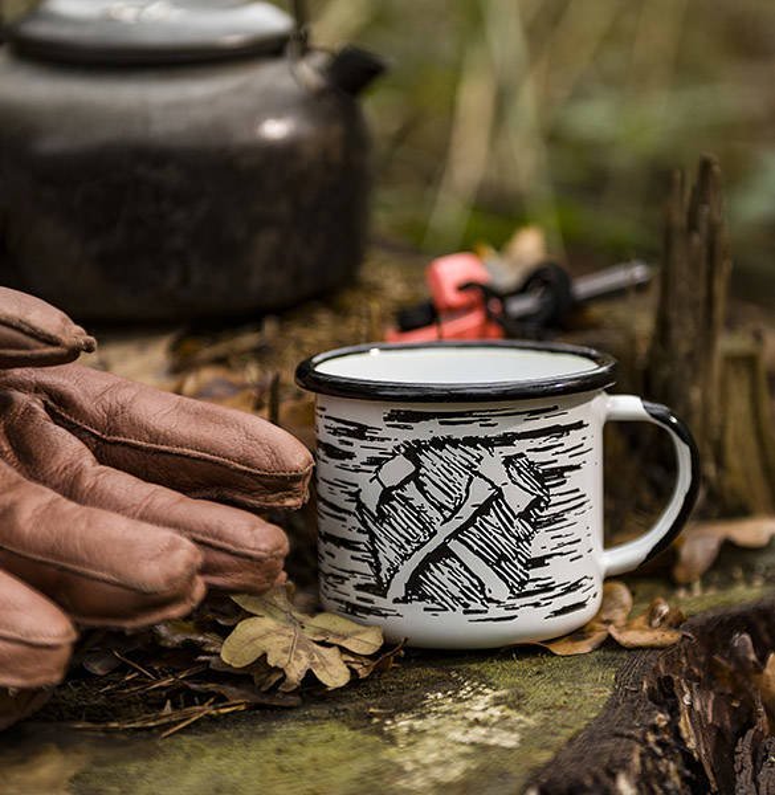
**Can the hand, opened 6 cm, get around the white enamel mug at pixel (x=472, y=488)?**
nope

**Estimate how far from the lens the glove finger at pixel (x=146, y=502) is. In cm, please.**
52.6 cm

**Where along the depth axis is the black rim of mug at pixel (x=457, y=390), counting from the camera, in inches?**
21.4 in

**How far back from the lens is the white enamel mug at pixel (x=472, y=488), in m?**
0.554 m

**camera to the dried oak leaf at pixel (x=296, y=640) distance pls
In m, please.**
0.556 m

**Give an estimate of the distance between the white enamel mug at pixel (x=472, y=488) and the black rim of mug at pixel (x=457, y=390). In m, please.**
0.029 m

